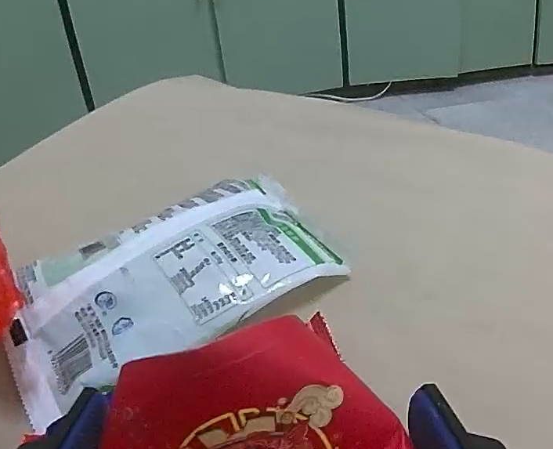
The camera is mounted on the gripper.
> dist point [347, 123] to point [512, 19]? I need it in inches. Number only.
71.6
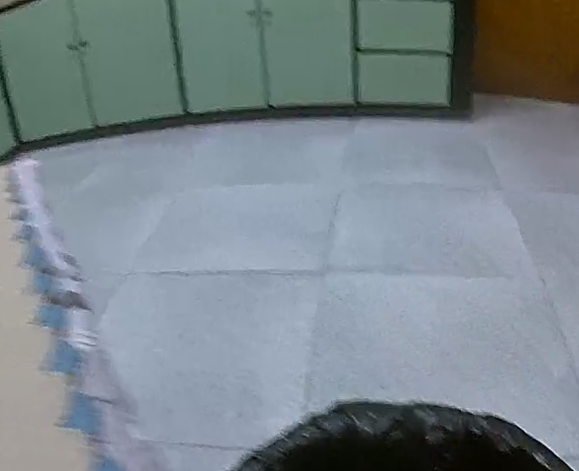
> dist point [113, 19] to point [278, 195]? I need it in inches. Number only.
49.7
